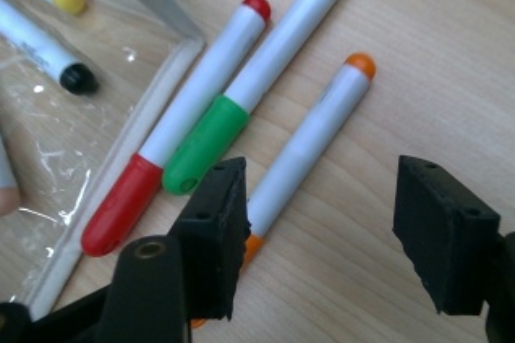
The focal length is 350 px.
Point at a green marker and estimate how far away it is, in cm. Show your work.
Location: (222, 122)
Endpoints: (245, 66), (271, 85)
Size in pixels = √((271 - 245)² + (85 - 66)²) = 32 px
Real size ≈ 1.4 cm
Distance from the camera = focal length · real size / size in pixels = 350 · 1.4 / 32 = 15.3 cm
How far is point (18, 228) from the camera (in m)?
0.17
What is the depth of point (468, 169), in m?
0.15
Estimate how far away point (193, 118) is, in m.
0.15
